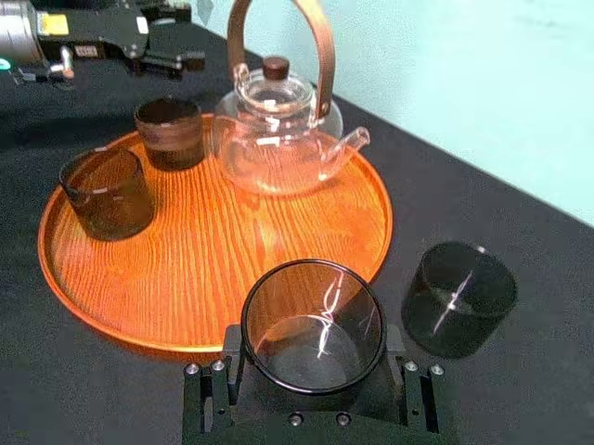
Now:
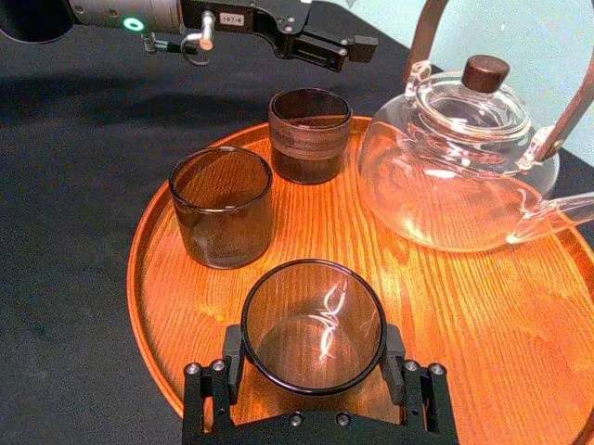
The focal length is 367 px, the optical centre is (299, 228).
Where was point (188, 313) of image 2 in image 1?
[96, 274]
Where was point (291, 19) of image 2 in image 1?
[134, 46]
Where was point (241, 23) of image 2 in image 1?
[95, 53]
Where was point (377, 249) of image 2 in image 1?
[236, 205]
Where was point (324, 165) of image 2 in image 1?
[188, 153]
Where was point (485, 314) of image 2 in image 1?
[313, 230]
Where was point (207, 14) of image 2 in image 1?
[64, 48]
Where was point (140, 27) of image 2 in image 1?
[7, 65]
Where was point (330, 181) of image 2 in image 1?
[197, 165]
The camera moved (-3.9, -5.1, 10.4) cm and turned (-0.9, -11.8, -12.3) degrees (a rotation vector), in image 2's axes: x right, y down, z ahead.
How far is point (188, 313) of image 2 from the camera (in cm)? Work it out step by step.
In image 1: (96, 274)
Lens distortion: small
With the camera's turn undone = (96, 274) rotated by (0.9, 11.8, 12.3) degrees = (181, 232)
Disparity in y = 232 - 313 = -81 px
Pixels from centre = 232 - 228 = 4 px
Depth = (focal length * move down - pixels from centre * move ahead) / disparity = (367 * (-5.1) - 4 * 10.4) / (-81) = (-1871.7 - 41.6) / (-81) = -1913.3 / (-81) = 23.6 cm
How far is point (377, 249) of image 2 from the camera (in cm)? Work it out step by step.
In image 1: (236, 205)
Lens distortion: small
With the camera's turn undone = (236, 205) rotated by (0.9, 11.8, 12.3) degrees = (318, 195)
Disparity in x = 318 - 377 = -59 px
Pixels from centre = 318 - 299 = 19 px
Depth = (focal length * move right - pixels from centre * move ahead) / disparity = (367 * (-3.9) - 19 * 10.4) / (-59) = (-1431.3 - 197.6) / (-59) = -1628.9 / (-59) = 27.6 cm
